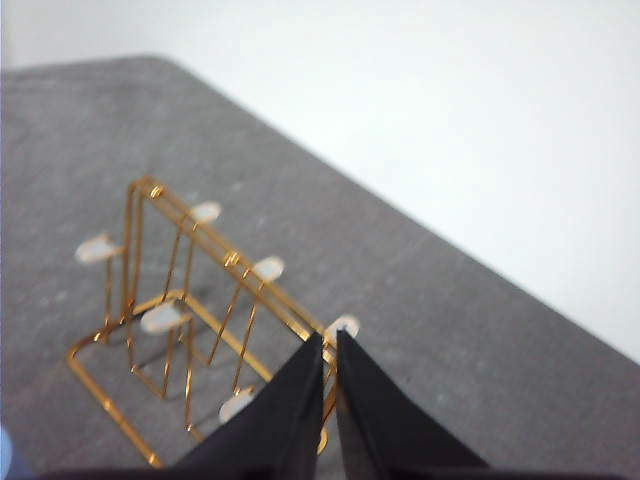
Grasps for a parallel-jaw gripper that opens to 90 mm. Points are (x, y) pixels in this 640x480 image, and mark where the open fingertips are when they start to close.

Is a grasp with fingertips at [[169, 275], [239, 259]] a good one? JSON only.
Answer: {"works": true}

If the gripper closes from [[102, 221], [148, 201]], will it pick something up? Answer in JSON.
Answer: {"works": false, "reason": "off_balance"}

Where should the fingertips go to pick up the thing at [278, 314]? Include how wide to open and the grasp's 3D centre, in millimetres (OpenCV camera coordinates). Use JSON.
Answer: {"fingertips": [[180, 276], [219, 249]], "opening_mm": 44, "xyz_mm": [-100, 19, 354]}

